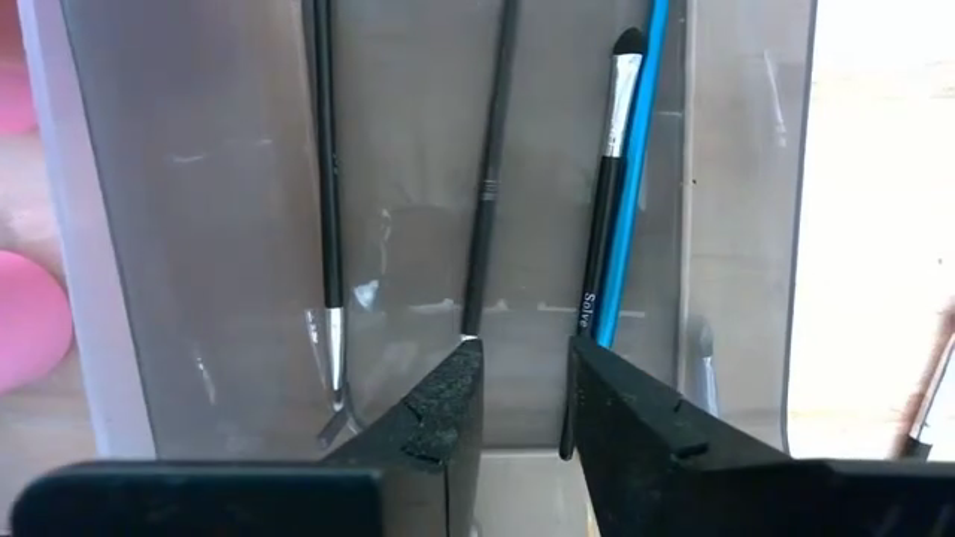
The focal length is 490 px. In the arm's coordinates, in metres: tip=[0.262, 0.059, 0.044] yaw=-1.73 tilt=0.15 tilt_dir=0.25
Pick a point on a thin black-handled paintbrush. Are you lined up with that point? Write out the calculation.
Thin black-handled paintbrush: pixel (479, 255)
Where the gripper would land: (522, 291)
Gap right in the picture: about -0.015 m
Gap up in the picture: about 0.012 m
Picture right, in the arm's axes = (cos(yaw), sin(yaw)) = (cos(-1.73), sin(-1.73)) = (-0.159, -0.987)
Picture up, in the arm's axes = (-sin(yaw), cos(yaw)) = (0.987, -0.159)
Move = gap right * picture right + gap up * picture up = -0.015 * (-0.159, -0.987) + 0.012 * (0.987, -0.159) = (0.014, 0.013) m
Goal = tip + move = (0.262, 0.059) + (0.014, 0.013) = (0.276, 0.072) m
Distance to move = sqrt(0.014^2 + 0.013^2) = 0.019 m
Lined up (within 0.02 m)? 0.019 < 0.02, so yes
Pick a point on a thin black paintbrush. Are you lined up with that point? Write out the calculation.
Thin black paintbrush: pixel (631, 44)
Where the gripper would land: (522, 291)
Gap right in the picture: about 0.032 m
Gap up in the picture: about 0.078 m
Picture right, in the arm's axes = (cos(yaw), sin(yaw)) = (cos(-1.73), sin(-1.73)) = (-0.159, -0.987)
Picture up, in the arm's axes = (-sin(yaw), cos(yaw)) = (0.987, -0.159)
Move = gap right * picture right + gap up * picture up = 0.032 * (-0.159, -0.987) + 0.078 * (0.987, -0.159) = (0.072, -0.044) m
Goal = tip + move = (0.262, 0.059) + (0.072, -0.044) = (0.334, 0.015) m
Distance to move = sqrt(0.072^2 + (-0.044)^2) = 0.084 m
Lined up (within 0.02 m)? 0.084 >= 0.02, so no
